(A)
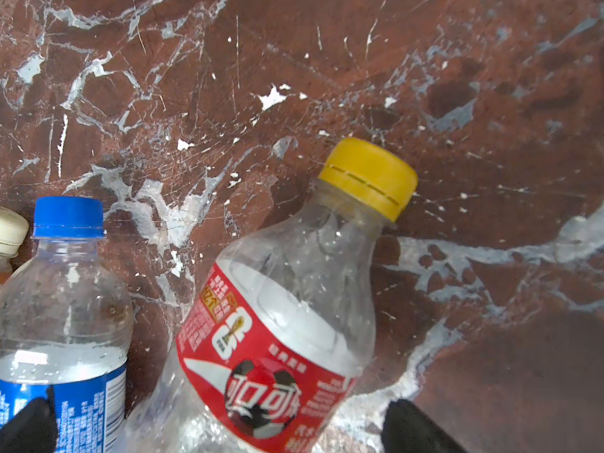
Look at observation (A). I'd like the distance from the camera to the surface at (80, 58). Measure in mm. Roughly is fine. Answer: 184 millimetres
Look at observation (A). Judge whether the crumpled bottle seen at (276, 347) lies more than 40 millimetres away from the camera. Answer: Yes
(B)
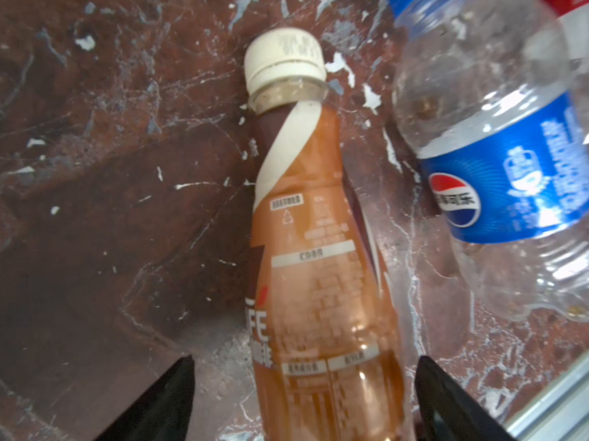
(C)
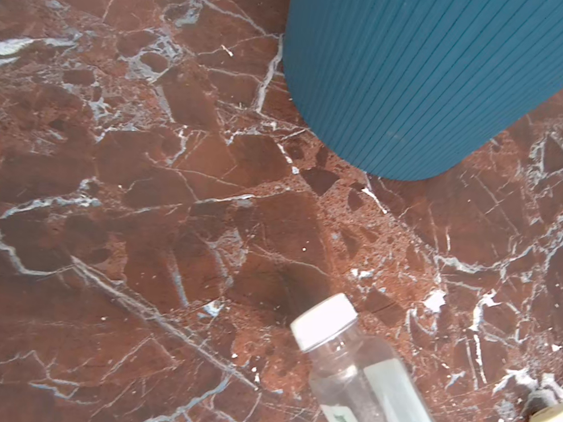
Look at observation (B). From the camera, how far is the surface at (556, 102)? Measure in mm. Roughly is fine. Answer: 92 millimetres
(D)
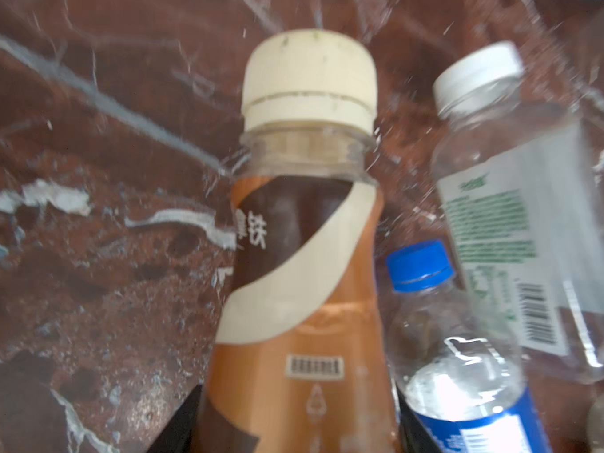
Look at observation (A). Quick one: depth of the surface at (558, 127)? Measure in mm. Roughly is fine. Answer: 162 millimetres
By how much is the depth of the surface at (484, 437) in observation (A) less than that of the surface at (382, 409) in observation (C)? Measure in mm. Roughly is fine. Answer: 29 millimetres
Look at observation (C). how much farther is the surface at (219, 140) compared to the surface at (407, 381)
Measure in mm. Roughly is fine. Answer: 104 millimetres
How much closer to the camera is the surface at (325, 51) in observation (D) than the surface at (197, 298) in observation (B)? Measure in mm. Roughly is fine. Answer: 58 millimetres
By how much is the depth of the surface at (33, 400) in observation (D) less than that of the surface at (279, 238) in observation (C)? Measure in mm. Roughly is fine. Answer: 145 millimetres
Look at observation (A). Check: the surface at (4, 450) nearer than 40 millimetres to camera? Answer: No
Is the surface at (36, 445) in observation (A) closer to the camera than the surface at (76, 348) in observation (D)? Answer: Yes
